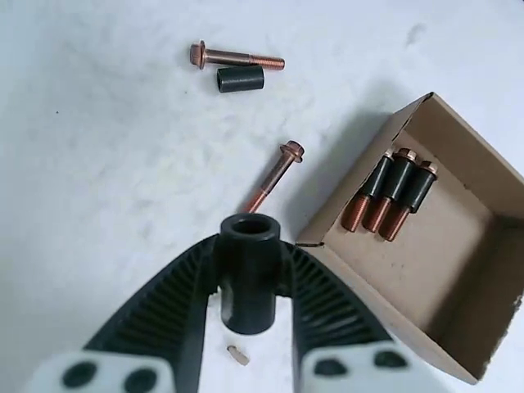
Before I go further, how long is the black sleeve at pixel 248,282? 0.041 meters
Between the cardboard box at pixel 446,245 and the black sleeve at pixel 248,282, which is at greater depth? the cardboard box
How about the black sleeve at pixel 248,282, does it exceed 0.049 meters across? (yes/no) no
